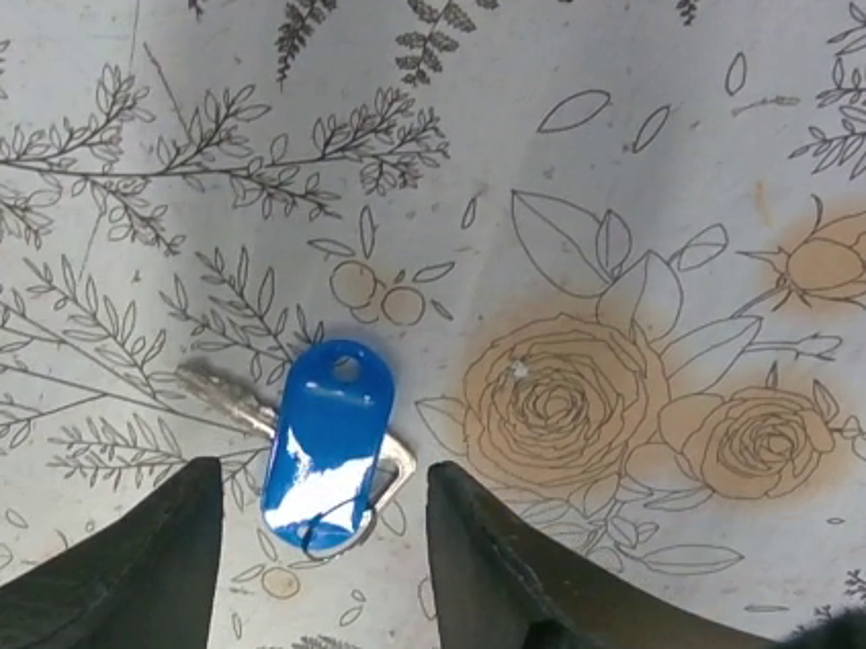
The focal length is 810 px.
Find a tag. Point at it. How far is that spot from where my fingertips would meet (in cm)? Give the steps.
Where the fingertips would meet: pixel (323, 478), depth: about 14.9 cm
Tag: pixel (334, 410), depth: about 16.1 cm
Forward = object depth - fingertip depth = 16.1 - 14.9 = 1.2 cm
Right of the fingertips: about 0.2 cm
Down from the fingertips: about -1.2 cm
Straight-line distance = sqrt(forward^2 + right^2 + down^2) = sqrt(1.2^2 + 0.2^2 + (-1.2)^2) = 1.7 cm
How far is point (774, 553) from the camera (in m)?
0.171
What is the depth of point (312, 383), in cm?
16.0
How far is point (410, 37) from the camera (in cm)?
13.4
